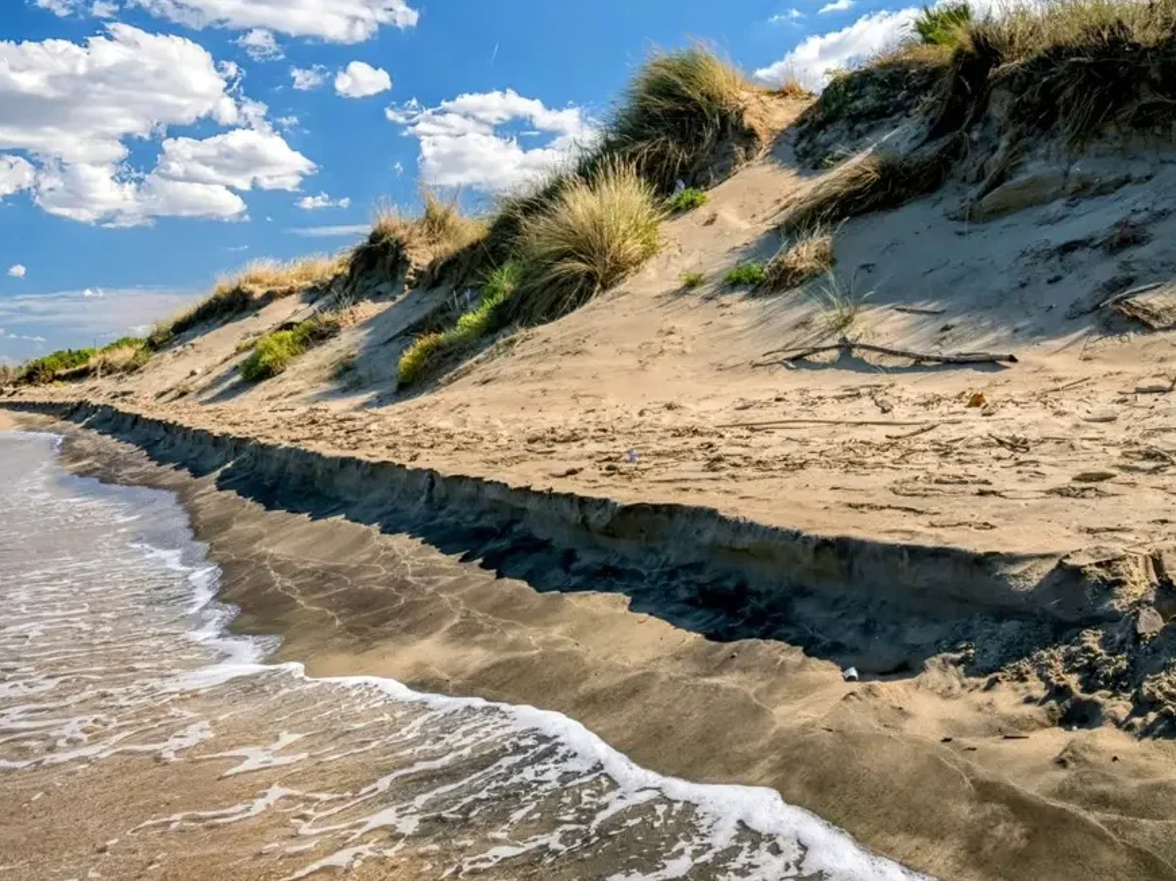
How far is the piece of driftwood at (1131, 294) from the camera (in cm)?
612.1
